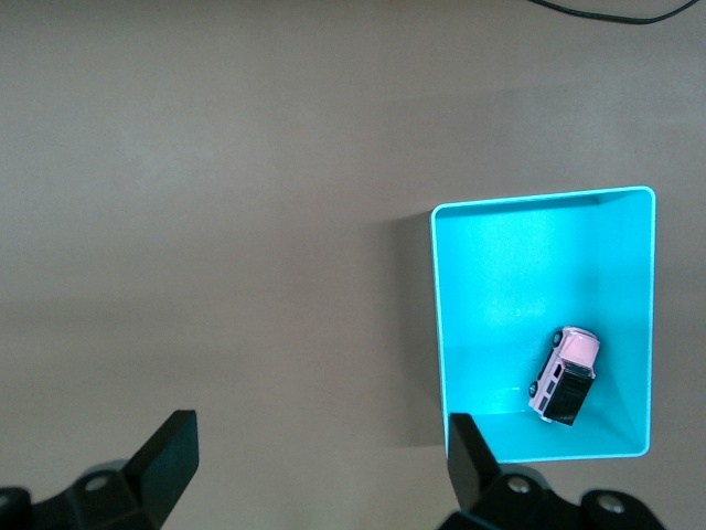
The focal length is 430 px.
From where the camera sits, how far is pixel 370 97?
54.8 cm

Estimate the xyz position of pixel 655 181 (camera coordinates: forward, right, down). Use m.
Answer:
(0.548, 0.390, -0.110)

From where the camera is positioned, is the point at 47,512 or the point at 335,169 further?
the point at 335,169

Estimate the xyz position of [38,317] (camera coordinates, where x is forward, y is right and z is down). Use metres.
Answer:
(0.619, -0.465, 0.074)

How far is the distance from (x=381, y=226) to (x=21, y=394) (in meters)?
0.598

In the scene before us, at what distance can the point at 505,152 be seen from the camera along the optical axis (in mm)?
551

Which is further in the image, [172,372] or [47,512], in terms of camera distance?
[172,372]

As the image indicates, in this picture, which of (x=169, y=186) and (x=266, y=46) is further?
(x=169, y=186)

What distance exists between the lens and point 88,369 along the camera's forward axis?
0.629m

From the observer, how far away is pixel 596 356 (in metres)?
0.593

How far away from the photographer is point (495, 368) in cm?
60.3

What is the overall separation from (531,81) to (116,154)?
1.817 feet

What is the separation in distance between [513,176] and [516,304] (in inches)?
6.82

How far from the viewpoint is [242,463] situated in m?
0.644

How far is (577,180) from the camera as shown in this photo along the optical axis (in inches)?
21.78

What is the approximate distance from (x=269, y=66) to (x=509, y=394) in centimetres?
55.4

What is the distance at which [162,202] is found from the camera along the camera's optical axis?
583mm

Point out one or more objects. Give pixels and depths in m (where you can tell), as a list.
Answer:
- jeep (565, 377): 0.544 m
- bin (441, 332)
